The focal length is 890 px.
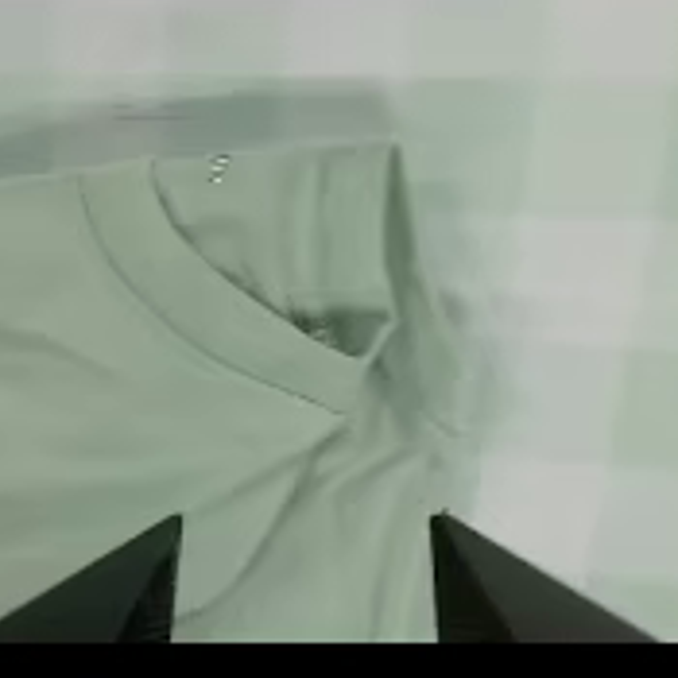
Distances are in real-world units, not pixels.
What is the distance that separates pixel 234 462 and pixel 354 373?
0.056m

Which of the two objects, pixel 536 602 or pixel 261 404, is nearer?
pixel 536 602

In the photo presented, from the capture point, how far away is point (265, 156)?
31.0 centimetres

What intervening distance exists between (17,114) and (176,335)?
101 millimetres

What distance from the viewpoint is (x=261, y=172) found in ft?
1.017

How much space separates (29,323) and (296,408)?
0.340 feet

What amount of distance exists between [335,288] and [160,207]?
0.069m

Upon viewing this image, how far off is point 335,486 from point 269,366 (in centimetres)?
5.2

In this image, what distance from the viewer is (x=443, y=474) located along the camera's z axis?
1.046 ft

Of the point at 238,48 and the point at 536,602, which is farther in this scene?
the point at 238,48

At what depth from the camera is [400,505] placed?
327mm

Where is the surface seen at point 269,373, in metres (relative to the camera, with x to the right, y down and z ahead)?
(-0.025, 0.013, 0.318)

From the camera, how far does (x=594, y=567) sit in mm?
318

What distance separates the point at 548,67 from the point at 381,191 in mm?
67

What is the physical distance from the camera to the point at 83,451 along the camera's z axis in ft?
1.084

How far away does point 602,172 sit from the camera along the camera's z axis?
0.299 meters

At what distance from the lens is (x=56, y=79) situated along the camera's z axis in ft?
1.054

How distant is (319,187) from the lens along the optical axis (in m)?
0.308

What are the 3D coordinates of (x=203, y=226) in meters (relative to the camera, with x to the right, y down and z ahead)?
(-0.048, -0.040, 0.314)

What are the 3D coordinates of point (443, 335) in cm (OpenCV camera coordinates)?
(3.7, -0.1, 31.5)

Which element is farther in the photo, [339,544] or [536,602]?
[339,544]
